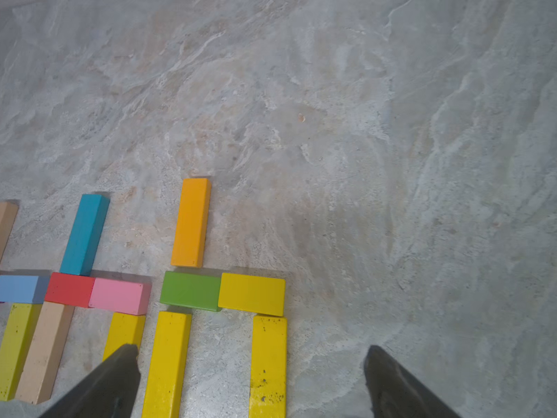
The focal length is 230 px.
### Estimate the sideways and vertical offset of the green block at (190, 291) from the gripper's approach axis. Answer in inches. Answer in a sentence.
Shift 2.3 inches left and 2.8 inches down.

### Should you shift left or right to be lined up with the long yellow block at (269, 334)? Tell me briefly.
right

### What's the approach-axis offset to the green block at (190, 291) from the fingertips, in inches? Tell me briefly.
Approx. 4.5 inches.

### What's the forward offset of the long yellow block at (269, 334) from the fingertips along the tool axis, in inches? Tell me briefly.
Roughly 3.1 inches ahead of the tips.

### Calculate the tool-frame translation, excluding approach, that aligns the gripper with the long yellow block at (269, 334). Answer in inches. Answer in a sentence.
You'd move 0.7 inches right and 3.4 inches down.

